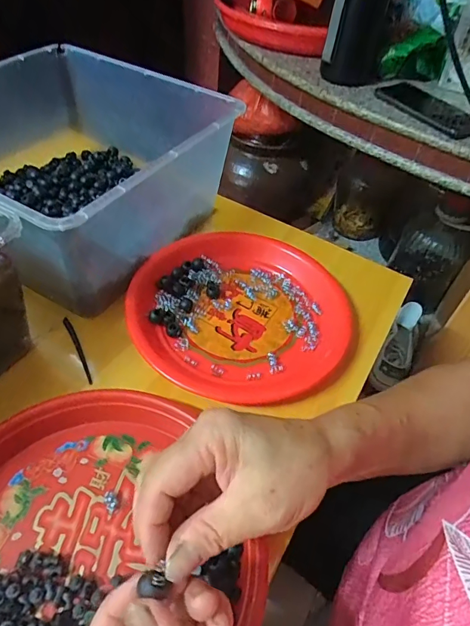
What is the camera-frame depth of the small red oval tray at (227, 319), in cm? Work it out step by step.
Edges: (125, 317), (355, 319)
Real span across the line of sight ≈ 24.4 cm
Apparent span = √((355 - 125)² + (319 - 317)²) = 230 px
Focal length ≈ 420 px
Depth = focal length × real span / apparent span = 420 × 24.4 / 230 = 44.6 cm
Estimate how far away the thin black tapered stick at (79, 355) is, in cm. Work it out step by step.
Edges: (65, 317), (93, 383)
Real span across the line of sight ≈ 7.0 cm
Apparent span = √((93 - 65)² + (383 - 317)²) = 72 px
Depth = focal length × real span / apparent span = 420 × 7.0 / 72 = 40.8 cm
